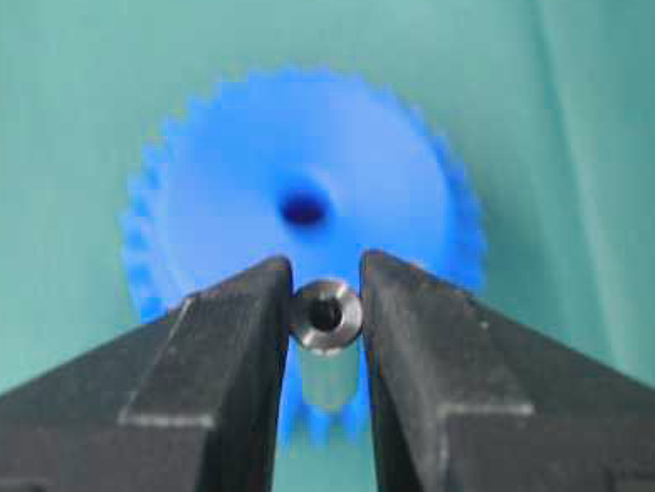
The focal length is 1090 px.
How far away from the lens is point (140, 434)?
0.088 meters

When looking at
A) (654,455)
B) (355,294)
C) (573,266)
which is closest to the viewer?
(654,455)

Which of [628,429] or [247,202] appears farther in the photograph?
[247,202]

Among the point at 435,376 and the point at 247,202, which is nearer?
the point at 435,376

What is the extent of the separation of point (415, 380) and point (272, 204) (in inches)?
5.75

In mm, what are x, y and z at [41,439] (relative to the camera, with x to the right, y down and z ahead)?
(-23, 15, 86)

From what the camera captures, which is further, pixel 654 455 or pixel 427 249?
pixel 427 249

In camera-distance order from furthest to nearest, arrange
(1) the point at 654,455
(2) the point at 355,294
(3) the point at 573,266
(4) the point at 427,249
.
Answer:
(3) the point at 573,266
(4) the point at 427,249
(2) the point at 355,294
(1) the point at 654,455

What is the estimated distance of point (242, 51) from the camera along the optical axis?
30.6cm

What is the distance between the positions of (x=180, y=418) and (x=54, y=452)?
0.47 inches

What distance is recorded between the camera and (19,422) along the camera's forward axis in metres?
0.089

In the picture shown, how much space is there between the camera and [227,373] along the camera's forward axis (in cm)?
10.5

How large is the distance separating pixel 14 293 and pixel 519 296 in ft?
0.432

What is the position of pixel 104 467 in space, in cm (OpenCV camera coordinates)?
(-1.7, 1.7, 8.3)

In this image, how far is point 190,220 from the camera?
247mm

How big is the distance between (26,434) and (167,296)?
161mm

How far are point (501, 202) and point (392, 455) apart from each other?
175 mm

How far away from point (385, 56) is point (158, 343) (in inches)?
8.21

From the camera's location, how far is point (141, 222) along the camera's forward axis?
256 mm

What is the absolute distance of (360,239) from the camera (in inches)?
9.71

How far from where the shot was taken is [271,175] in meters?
0.250

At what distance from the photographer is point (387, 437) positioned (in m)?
0.131

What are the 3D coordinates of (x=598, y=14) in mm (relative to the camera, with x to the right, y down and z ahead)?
(78, -67, 314)
